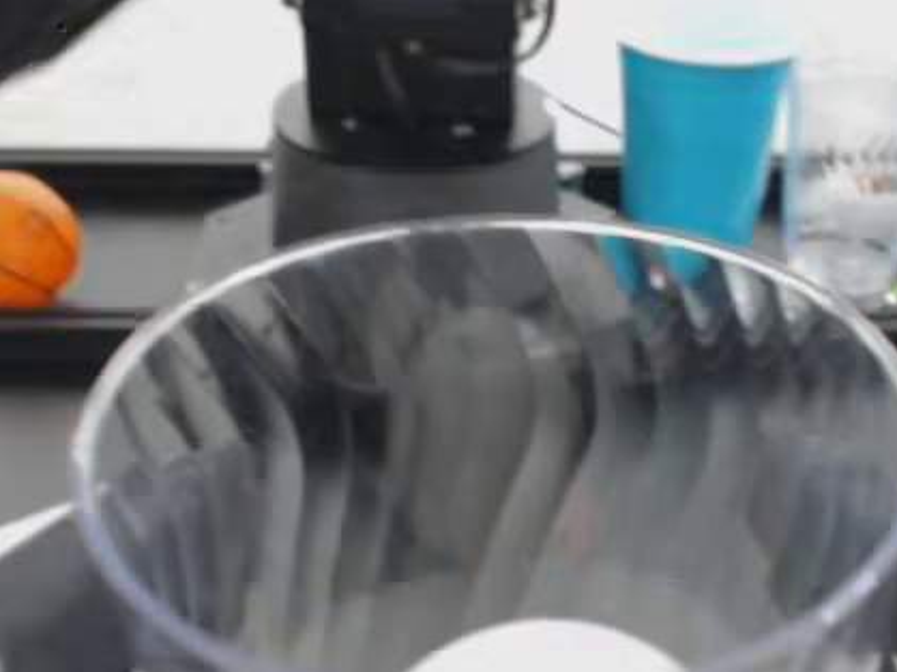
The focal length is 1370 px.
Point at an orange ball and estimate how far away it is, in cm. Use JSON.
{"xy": [3, 241], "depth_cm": 59.0}
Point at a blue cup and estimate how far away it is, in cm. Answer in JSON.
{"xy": [704, 121], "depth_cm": 61.9}
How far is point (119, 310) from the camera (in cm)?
59.9
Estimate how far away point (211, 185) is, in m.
0.720
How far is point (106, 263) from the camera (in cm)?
65.7
